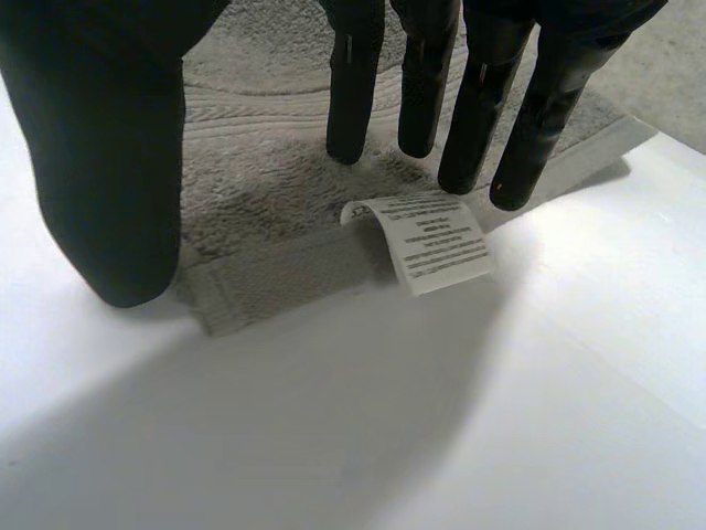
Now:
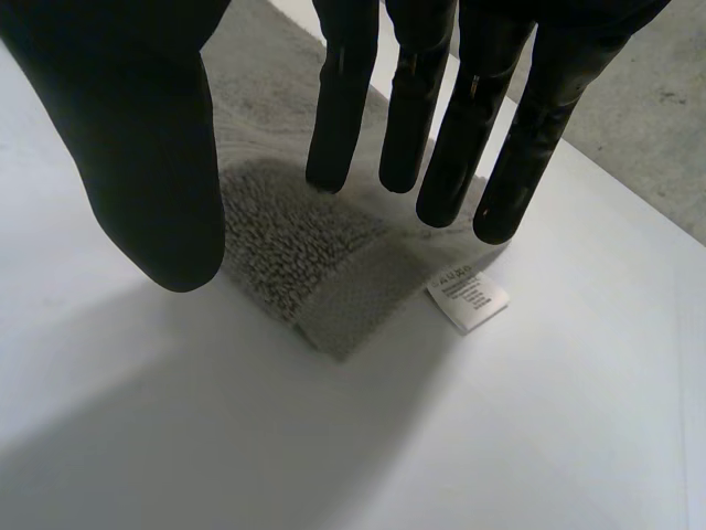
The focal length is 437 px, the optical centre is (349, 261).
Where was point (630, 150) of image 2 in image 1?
out of view
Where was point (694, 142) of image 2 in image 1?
out of view
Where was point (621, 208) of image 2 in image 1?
out of view
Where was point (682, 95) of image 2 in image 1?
out of view
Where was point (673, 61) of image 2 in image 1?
out of view
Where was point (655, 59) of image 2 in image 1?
out of view
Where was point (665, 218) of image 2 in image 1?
out of view
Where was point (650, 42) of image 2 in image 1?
out of view
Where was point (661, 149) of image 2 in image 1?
out of view
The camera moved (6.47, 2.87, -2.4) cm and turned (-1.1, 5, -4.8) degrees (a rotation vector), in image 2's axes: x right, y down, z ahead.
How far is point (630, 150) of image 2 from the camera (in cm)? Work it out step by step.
Same point in image 1: out of view, so can't triangulate
Depth by eye ≈ 56.2 cm
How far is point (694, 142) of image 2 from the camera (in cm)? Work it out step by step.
Same point in image 1: out of view, so can't triangulate
Depth by eye ≈ 52.3 cm
